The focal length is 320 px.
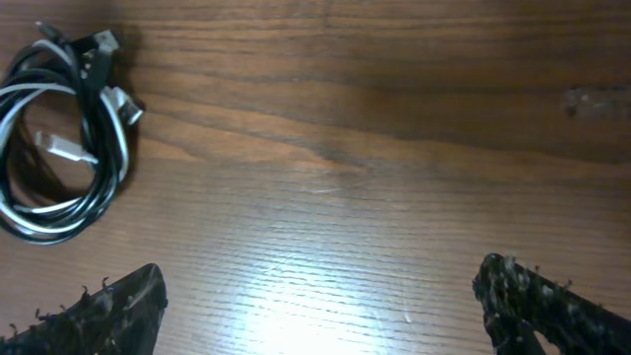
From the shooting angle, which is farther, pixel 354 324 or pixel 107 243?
pixel 107 243

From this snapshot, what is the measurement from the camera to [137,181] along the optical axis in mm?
215

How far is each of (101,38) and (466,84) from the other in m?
0.222

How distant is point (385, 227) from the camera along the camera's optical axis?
7.16 inches

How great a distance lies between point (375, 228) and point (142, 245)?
155 mm

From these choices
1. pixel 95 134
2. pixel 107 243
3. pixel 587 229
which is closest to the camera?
pixel 587 229

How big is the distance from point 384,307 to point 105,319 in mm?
148

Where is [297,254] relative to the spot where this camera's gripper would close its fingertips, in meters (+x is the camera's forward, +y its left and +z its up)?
(0.098, 0.009, -0.013)

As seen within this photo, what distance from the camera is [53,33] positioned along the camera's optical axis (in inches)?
8.06

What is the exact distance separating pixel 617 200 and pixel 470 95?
0.088 metres

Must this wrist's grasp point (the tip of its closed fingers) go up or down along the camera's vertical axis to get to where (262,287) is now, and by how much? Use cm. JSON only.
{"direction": "down", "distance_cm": 3.4}

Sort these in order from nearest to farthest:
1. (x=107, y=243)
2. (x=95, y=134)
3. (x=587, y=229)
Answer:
(x=587, y=229), (x=95, y=134), (x=107, y=243)

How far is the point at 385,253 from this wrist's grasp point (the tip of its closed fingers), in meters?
0.097

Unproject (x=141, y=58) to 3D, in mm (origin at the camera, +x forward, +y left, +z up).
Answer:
(214, 115, 79)

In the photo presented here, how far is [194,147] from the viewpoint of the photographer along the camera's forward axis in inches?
8.12

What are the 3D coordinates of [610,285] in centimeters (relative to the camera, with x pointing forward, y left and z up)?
(15.9, -14.9, -5.5)

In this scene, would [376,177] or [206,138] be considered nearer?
[376,177]

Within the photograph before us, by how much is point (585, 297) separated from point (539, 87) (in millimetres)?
110

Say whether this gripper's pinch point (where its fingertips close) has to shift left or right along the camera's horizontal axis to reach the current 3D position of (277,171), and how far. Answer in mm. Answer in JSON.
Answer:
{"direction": "left", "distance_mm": 21}

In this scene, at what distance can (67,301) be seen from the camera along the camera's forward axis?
0.228 meters

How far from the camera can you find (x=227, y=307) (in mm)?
202

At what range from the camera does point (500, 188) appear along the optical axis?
0.555 feet

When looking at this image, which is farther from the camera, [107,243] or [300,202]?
[107,243]

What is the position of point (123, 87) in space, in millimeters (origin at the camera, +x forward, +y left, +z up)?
(217, 129, 61)

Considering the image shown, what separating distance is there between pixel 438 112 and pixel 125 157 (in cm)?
19.4

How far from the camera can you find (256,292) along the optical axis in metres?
0.198

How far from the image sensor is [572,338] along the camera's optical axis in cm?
6.2
